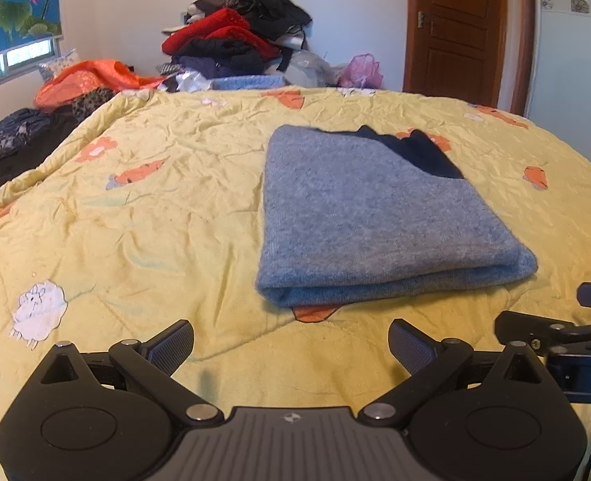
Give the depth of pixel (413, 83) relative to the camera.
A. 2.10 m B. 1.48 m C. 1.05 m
A.
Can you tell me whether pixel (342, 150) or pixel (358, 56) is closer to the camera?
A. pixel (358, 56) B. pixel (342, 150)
B.
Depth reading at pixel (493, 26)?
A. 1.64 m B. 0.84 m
A.
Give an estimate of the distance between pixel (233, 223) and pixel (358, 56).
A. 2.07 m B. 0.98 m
A.
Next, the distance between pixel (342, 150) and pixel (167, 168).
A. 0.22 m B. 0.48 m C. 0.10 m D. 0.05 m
A.
